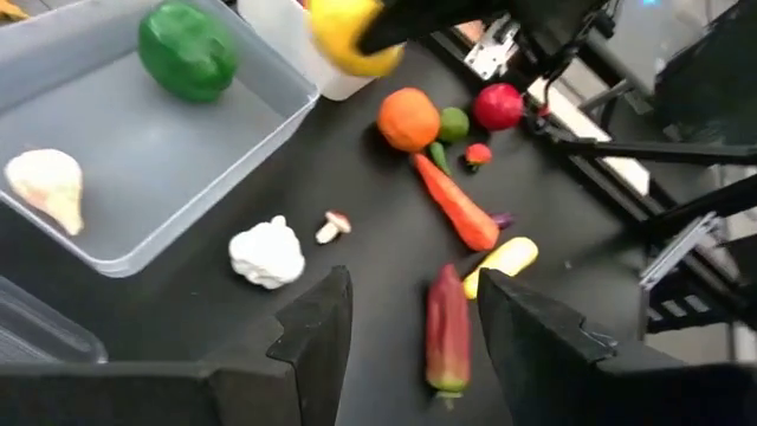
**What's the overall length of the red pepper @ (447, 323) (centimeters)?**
13.3 cm

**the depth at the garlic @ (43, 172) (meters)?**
0.278 m

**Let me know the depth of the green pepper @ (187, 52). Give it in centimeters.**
34.1 cm

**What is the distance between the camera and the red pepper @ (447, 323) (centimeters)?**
38.2 cm

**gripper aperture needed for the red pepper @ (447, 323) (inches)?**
1.7 in

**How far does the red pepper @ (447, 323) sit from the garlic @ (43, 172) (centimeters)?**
35.9 cm

